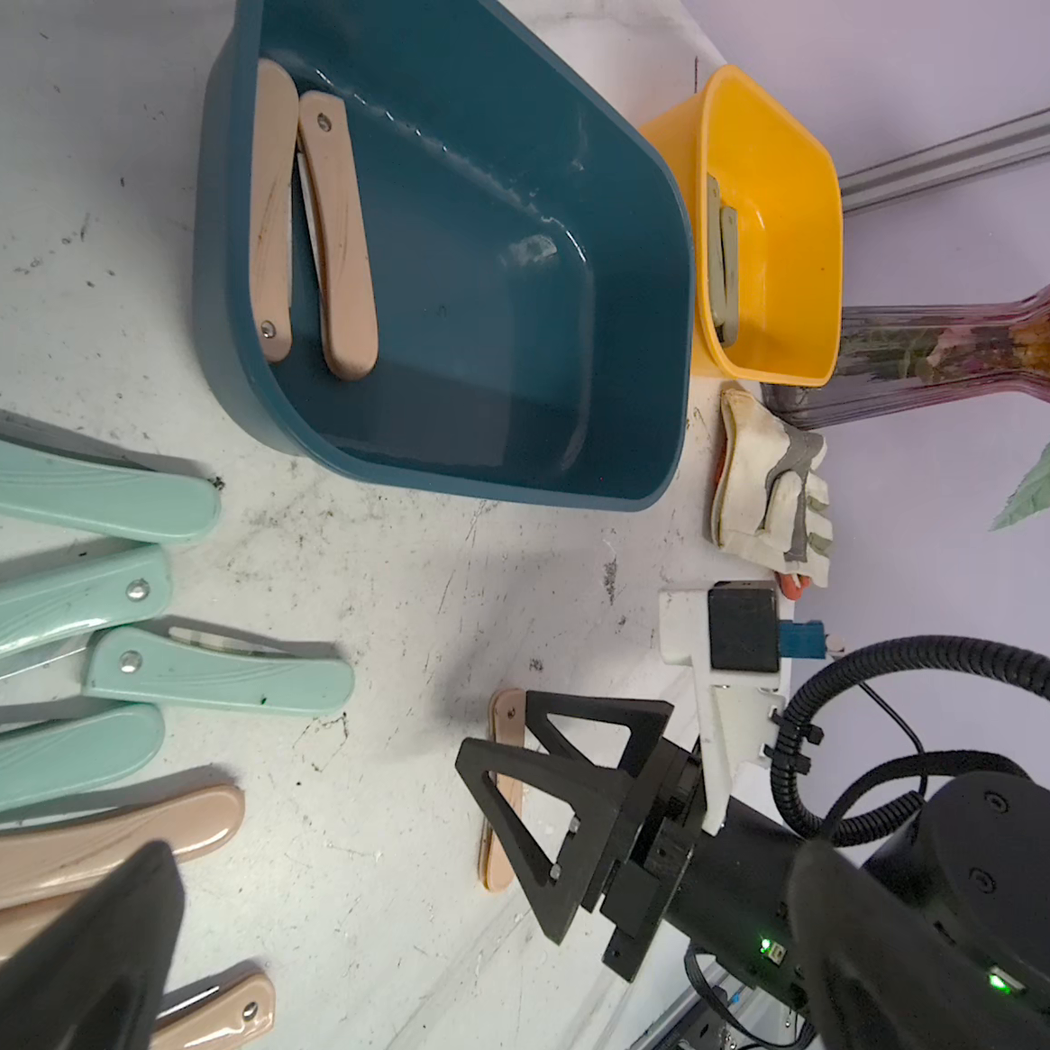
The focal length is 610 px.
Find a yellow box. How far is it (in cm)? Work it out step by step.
Location: (733, 137)
Opposite edges: (721, 68), (787, 384)
Size in pixels = √((787 − 721)² + (384 − 68)²) = 323 px
Actual size ≈ 22.4 cm
Distance = focal length × actual size / size in pixels = 610 × 22.4 / 323 = 42.3 cm
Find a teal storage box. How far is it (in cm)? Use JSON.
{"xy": [522, 396], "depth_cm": 32.8}
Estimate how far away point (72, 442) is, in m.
0.191
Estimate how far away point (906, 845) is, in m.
0.191
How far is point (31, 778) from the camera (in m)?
0.181
